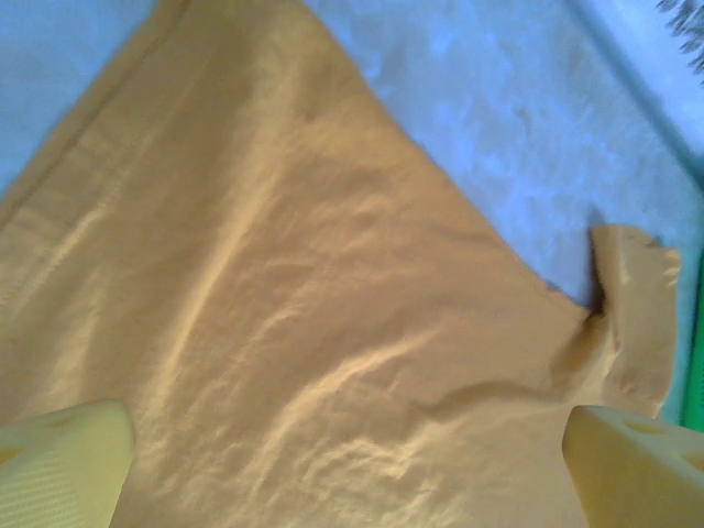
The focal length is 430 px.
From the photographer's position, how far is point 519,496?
0.346 metres

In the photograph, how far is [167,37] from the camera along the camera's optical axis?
188 millimetres

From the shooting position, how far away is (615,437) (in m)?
0.078

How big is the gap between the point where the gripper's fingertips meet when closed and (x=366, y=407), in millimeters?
170

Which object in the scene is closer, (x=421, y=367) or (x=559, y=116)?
(x=421, y=367)

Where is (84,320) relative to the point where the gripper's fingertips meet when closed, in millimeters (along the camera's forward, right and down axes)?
(81, -107, -13)

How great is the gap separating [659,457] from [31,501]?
3.89 inches

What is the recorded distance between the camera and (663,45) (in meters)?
0.414

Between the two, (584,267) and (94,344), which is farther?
(584,267)

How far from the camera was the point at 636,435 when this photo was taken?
76 mm

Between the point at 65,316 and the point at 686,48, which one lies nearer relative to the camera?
the point at 65,316

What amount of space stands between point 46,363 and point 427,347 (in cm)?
20.6

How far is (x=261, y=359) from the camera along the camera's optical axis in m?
0.218

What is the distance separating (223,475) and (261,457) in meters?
0.020

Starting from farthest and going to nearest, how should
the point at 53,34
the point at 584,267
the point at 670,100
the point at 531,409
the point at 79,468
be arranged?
the point at 670,100 → the point at 584,267 → the point at 531,409 → the point at 53,34 → the point at 79,468

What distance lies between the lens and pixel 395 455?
269mm

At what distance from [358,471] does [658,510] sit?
0.678 ft

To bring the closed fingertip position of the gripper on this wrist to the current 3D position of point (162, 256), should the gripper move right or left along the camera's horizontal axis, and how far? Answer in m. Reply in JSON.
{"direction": "left", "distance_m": 0.081}

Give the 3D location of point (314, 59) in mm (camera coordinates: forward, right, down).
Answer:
(229, -16, -111)

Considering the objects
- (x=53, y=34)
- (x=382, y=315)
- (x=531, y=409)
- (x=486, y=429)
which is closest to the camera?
(x=53, y=34)

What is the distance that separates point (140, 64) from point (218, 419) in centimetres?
16.3

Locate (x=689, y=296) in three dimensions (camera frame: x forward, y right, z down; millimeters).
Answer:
(532, 429, 36)

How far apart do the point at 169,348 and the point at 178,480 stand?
0.202 feet

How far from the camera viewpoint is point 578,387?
0.385 metres

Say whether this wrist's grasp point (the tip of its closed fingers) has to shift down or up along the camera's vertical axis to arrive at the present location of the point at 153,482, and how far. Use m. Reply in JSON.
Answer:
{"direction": "down", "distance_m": 0.061}

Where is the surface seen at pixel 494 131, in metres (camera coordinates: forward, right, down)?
(0.314, 0.109, -0.099)

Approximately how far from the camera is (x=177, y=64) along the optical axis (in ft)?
0.627
